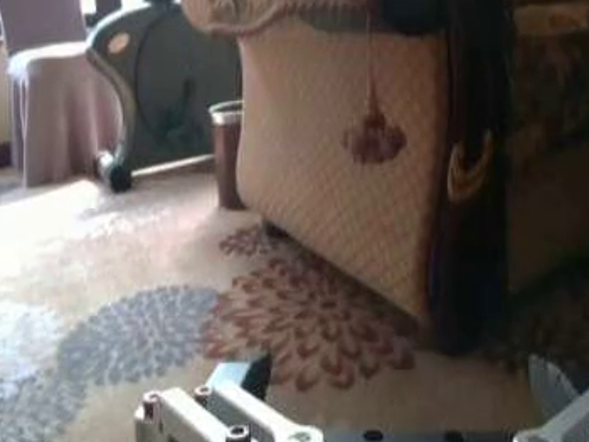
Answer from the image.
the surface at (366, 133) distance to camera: 2.7 feet
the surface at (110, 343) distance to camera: 4.0 feet
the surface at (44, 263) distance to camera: 5.5 feet
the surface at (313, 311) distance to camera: 4.0 feet
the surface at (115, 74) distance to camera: 7.5 feet
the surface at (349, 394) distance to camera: 3.1 feet
